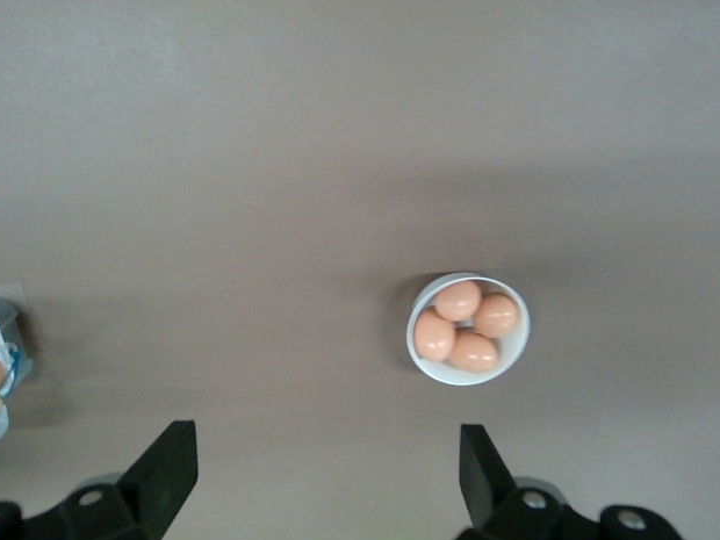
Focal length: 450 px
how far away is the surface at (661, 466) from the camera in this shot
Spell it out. Twenty-three inches.
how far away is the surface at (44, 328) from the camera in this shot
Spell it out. Eighteen inches.
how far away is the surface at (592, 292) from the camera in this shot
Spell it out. Nineteen inches.
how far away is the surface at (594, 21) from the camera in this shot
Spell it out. Sixteen inches.
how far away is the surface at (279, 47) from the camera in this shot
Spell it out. Fifteen inches.
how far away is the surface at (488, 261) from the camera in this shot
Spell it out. Eighteen inches.
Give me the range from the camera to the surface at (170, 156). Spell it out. Sixteen inches.
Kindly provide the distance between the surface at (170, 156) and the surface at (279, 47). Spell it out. Five inches.
